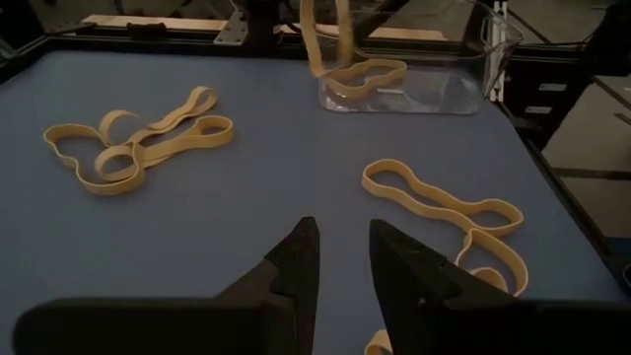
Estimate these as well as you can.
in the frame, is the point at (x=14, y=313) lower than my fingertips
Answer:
Yes.
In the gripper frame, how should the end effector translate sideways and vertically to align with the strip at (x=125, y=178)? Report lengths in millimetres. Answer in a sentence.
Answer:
The sideways and vertical offset from the gripper's axis to the strip at (x=125, y=178) is 210 millimetres to the left and 55 millimetres down.
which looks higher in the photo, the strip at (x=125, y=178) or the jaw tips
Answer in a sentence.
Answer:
The strip at (x=125, y=178) is higher in the photo.
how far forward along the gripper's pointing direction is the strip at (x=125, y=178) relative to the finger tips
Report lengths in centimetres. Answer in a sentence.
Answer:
Moving straight along its axis, the tool tip reaches the level of the strip at (x=125, y=178) after 21.3 centimetres.
